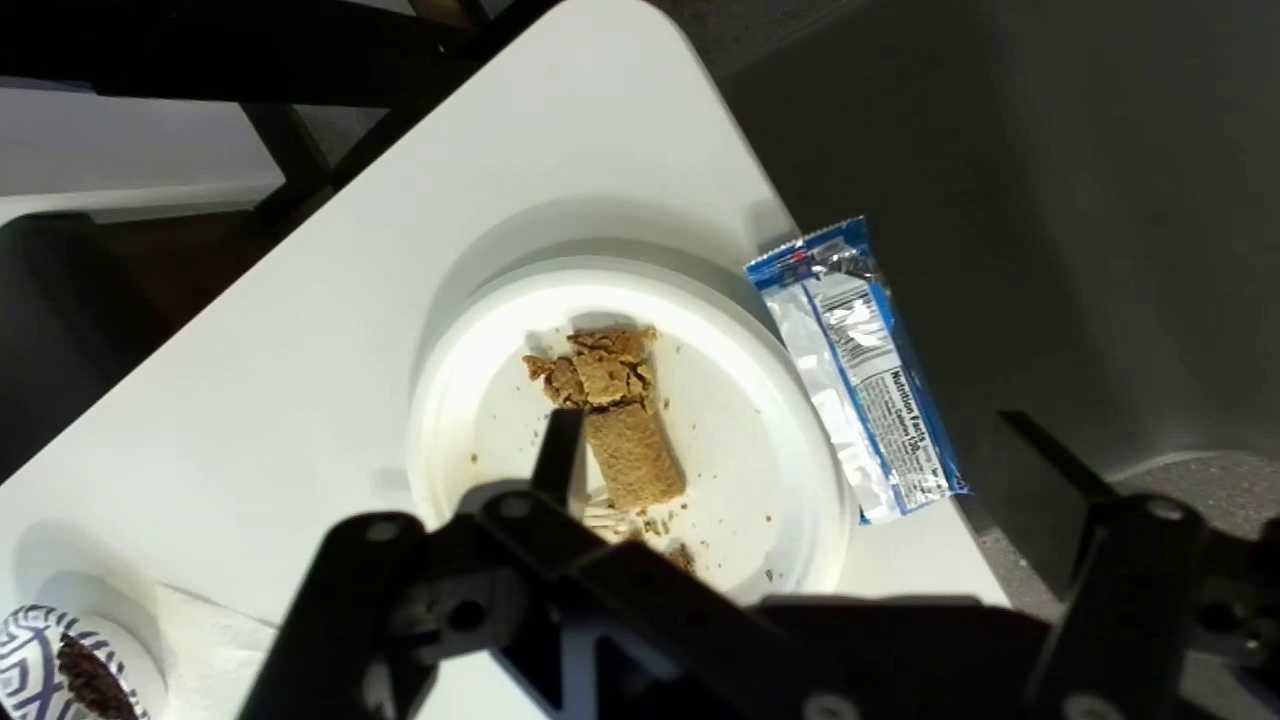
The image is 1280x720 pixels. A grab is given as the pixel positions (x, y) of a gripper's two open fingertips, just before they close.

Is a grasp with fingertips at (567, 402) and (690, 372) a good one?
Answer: Yes

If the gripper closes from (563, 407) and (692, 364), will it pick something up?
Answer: Yes

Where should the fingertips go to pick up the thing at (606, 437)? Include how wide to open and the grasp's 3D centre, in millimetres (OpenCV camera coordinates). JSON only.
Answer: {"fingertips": [[582, 423], [682, 405]], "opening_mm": 53, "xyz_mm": [-6, 25, 349]}

